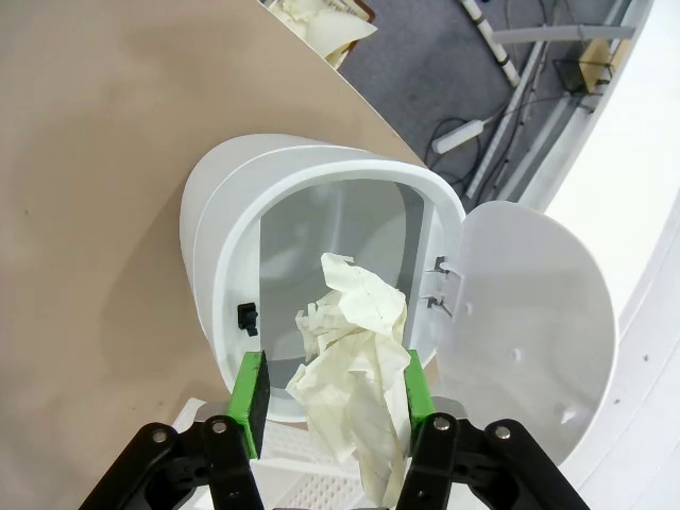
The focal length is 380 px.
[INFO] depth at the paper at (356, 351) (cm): 13.1
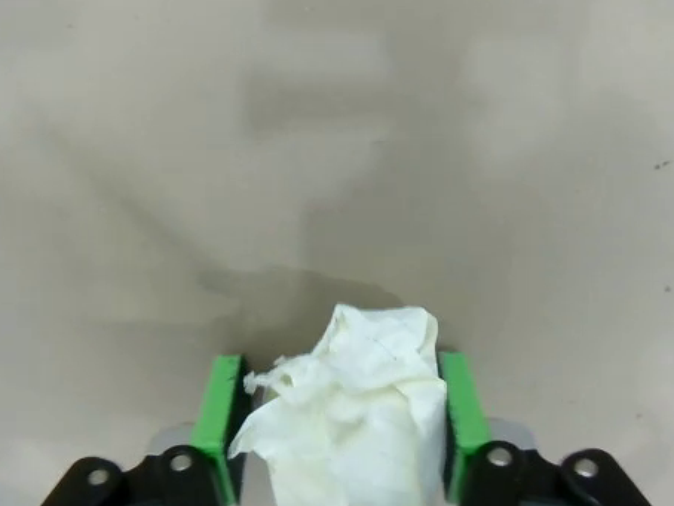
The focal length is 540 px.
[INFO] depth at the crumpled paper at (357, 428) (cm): 11.5
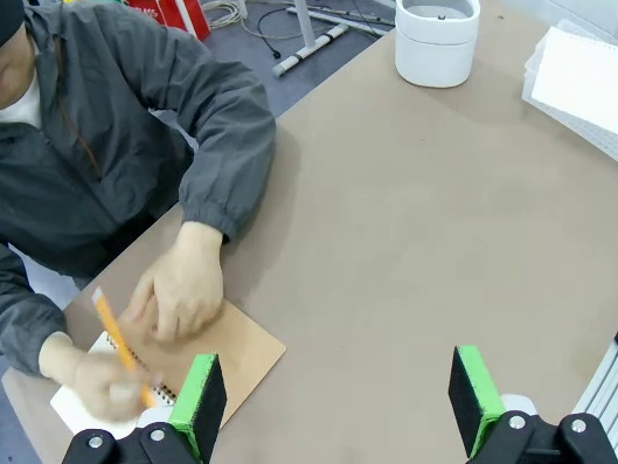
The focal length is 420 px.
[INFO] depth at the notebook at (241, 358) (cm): 49.2
